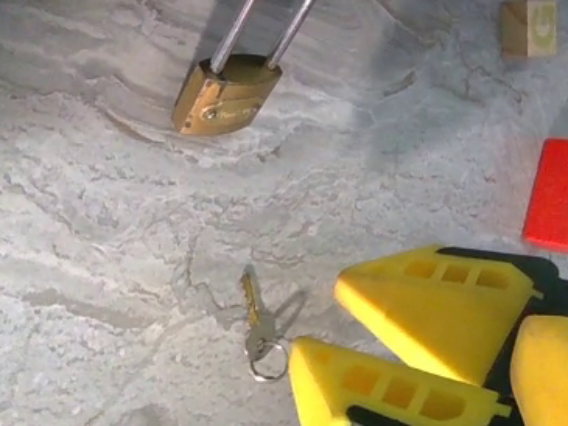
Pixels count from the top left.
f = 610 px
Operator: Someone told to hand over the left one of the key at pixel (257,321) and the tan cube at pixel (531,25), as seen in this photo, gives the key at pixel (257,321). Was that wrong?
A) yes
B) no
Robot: B) no
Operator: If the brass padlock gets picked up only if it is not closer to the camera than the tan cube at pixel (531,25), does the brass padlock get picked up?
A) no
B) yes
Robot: A) no
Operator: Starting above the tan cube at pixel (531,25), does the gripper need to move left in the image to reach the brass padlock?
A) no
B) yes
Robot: B) yes
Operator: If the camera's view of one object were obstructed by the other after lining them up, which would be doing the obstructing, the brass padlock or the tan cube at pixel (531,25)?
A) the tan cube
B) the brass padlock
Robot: B) the brass padlock
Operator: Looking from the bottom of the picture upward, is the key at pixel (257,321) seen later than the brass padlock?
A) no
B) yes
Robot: A) no
